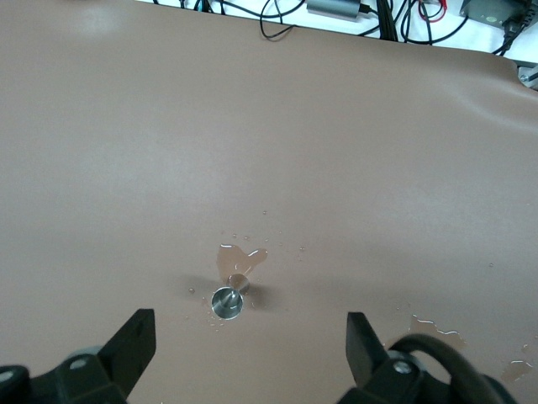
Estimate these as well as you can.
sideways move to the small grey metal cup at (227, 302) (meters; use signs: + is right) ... -0.057
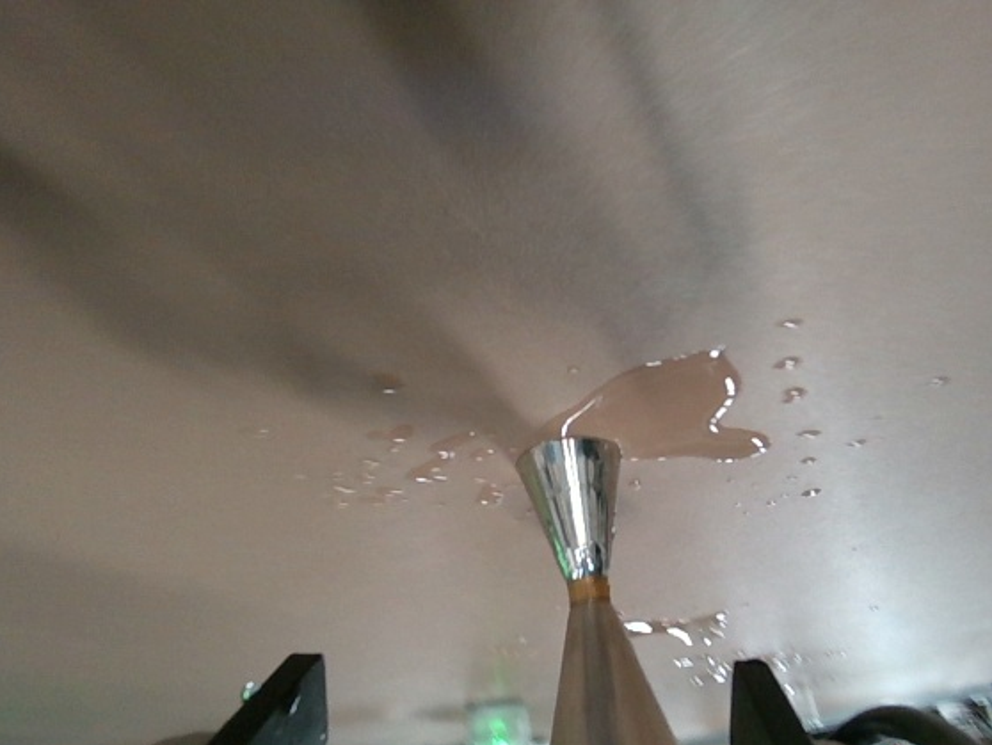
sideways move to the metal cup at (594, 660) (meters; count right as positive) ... +0.018
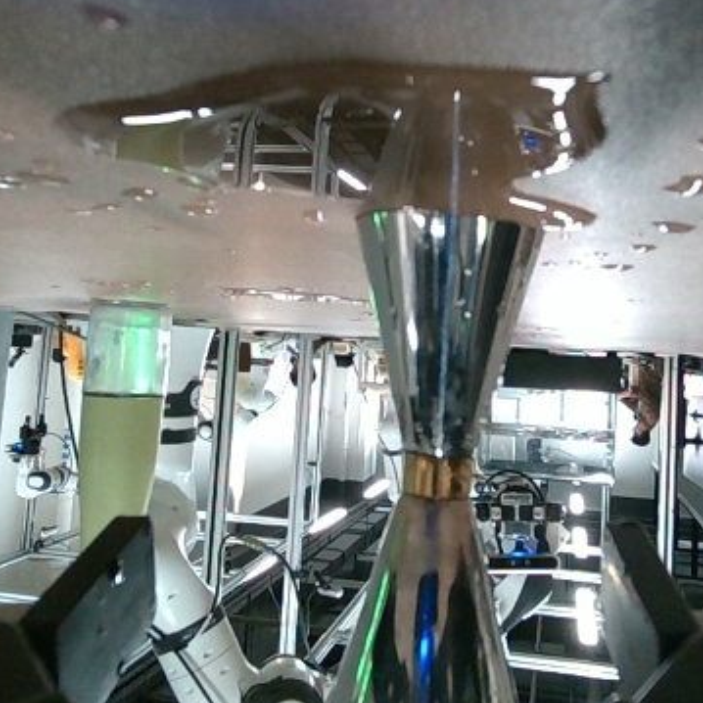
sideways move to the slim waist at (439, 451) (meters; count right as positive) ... +0.013
